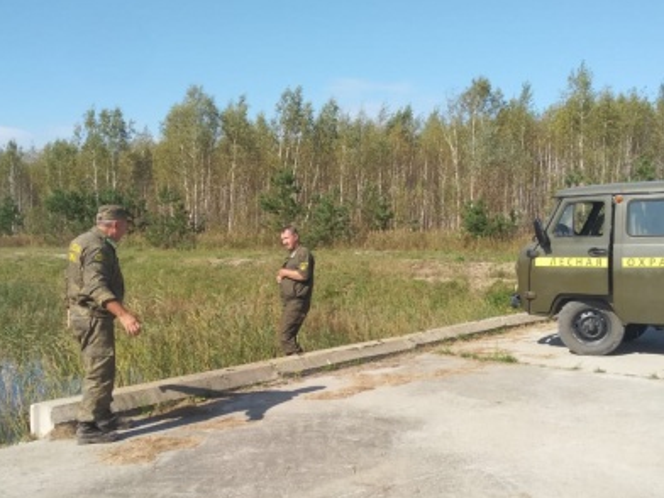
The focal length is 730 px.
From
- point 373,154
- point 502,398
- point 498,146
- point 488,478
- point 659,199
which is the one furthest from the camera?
point 373,154

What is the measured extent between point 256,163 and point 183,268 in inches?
985

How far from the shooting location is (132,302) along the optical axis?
12874 millimetres

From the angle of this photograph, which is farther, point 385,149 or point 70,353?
point 385,149

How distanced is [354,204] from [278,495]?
34.2 metres

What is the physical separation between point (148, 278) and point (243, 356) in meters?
14.2

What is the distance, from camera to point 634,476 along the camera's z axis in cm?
483

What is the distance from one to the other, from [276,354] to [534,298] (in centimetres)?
358

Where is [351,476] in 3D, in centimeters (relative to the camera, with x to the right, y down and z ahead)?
(13, 154, 483)

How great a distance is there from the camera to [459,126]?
45.1 m

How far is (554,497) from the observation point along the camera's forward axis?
4.47 m

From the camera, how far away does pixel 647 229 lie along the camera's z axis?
8736 millimetres

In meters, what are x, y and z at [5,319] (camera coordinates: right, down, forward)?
(-7.27, 1.57, 16.19)

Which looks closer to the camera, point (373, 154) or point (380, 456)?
point (380, 456)

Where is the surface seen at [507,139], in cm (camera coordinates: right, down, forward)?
(1026, -637, 4294)

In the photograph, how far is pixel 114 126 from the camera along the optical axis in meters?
55.1

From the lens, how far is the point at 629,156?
42946 mm

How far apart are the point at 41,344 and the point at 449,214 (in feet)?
112

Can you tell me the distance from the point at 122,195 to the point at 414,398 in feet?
123

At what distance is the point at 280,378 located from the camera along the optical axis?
7958 mm

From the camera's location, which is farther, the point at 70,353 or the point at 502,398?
the point at 70,353

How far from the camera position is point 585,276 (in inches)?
354

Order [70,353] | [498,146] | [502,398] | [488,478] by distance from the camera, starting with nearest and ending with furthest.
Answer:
1. [488,478]
2. [502,398]
3. [70,353]
4. [498,146]
